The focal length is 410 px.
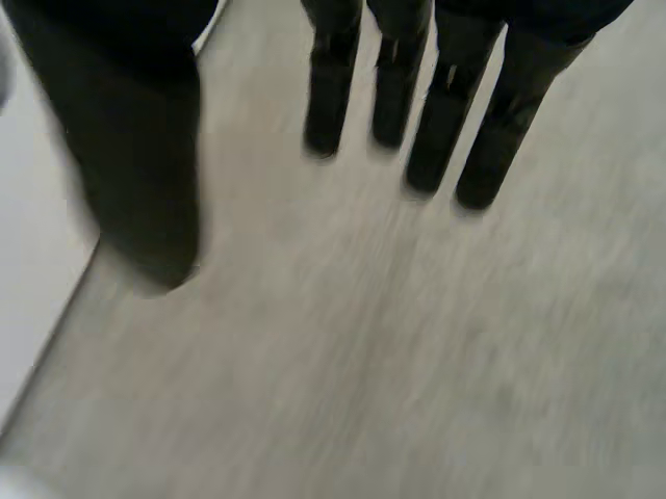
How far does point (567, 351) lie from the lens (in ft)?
1.645

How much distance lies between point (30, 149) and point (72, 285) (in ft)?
0.863

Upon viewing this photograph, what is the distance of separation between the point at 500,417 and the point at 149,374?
541mm

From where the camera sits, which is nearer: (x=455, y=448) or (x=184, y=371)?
(x=455, y=448)

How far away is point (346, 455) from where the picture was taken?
54.0 cm

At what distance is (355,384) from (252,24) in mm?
784

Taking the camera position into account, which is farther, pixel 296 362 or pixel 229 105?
pixel 229 105

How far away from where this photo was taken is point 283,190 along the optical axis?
28.38 inches

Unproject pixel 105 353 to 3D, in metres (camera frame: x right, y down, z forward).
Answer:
(-0.397, 0.192, 0.723)

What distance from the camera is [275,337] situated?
633 mm

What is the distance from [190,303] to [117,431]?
0.235 m

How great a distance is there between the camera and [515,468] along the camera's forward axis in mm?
477

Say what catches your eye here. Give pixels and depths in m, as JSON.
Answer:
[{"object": "grey floor", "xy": [416, 365], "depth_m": 0.553}]

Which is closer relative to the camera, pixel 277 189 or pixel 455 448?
pixel 455 448

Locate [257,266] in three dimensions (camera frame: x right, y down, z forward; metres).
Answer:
(-0.120, 0.034, 0.687)

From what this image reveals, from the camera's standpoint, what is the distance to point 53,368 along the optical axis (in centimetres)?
74.6

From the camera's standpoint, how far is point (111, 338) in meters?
0.731

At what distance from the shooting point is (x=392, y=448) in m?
0.526
